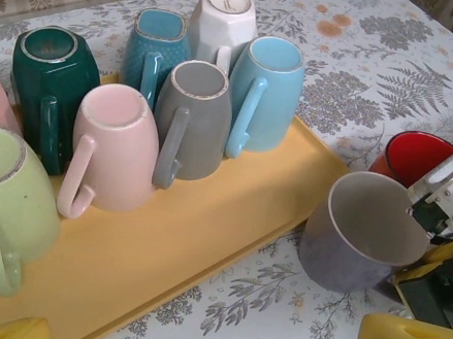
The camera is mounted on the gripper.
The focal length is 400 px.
If this image were projected onto a thin screen and watched from in front of the screen, would the grey mug near (192, 109) appear to the left or right of the pink mug near (115, 139)?
right

Counting pixel columns from the left edge, does the pink mug near (115, 139) come after the middle column?
no

If a visual-servo error is the light blue mug near (268, 72)'s pixel position minus the grey mug near (192, 109)'s, does the x part of that error point right or left?
right

